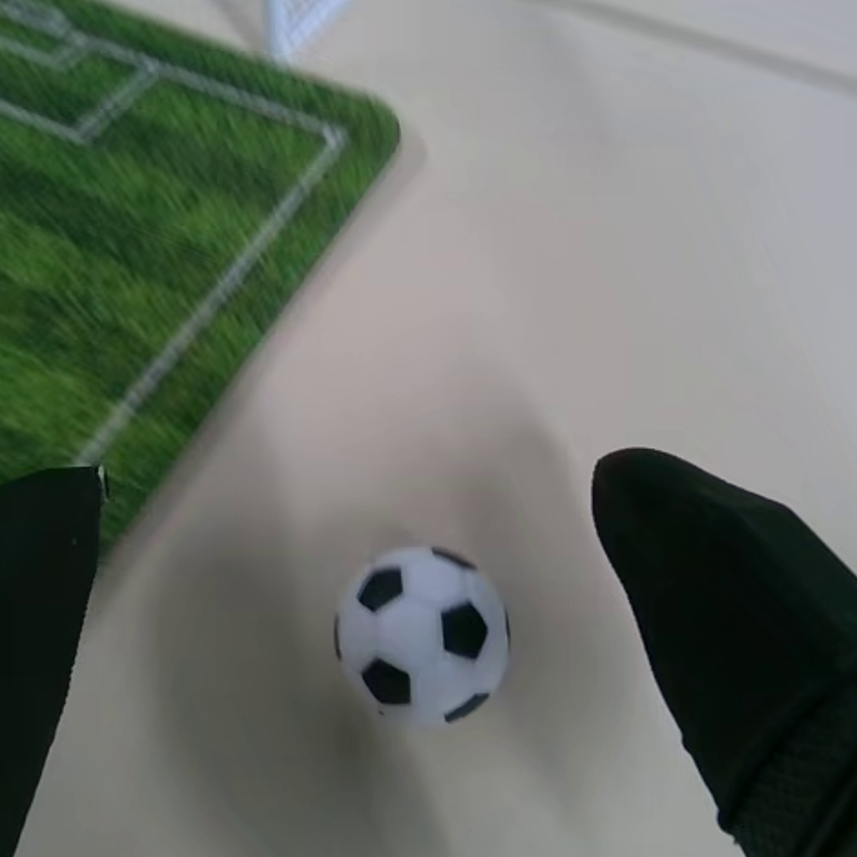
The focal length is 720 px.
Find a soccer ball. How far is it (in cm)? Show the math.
Position in the image: (423, 635)
Endpoints: (362, 573), (487, 698)
Size in the image = √((487 - 362)² + (698 - 573)²) = 177 px
Real size ≈ 2.4 cm
Distance from the camera = focal length × real size / size in the image = 720 × 2.4 / 177 = 9.8 cm
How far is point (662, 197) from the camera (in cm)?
15.7
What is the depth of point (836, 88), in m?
0.179
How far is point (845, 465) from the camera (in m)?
0.123
